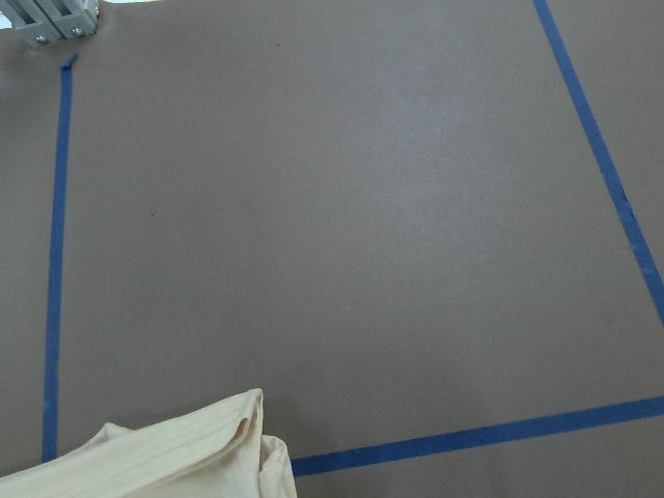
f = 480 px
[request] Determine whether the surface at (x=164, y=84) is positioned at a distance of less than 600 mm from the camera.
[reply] yep
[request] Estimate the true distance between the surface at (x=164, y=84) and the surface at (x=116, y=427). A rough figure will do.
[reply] roughly 268 mm
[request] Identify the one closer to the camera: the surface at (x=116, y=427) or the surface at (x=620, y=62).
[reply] The surface at (x=116, y=427), I think.
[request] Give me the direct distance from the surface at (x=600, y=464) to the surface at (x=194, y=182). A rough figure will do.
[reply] My estimate is 321 mm.
